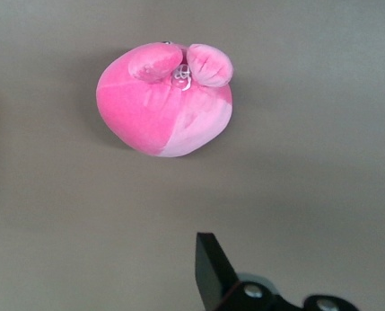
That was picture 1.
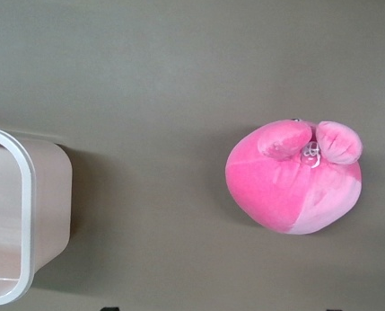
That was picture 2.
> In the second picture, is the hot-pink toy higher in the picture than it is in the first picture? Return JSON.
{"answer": "no"}
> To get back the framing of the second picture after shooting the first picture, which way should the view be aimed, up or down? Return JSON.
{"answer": "up"}
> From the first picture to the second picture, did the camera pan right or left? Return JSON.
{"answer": "left"}
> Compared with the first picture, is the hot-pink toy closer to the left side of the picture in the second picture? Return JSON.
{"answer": "no"}
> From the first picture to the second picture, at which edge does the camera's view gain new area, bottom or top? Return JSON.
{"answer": "top"}
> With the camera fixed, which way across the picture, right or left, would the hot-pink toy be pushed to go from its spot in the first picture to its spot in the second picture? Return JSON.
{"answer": "right"}
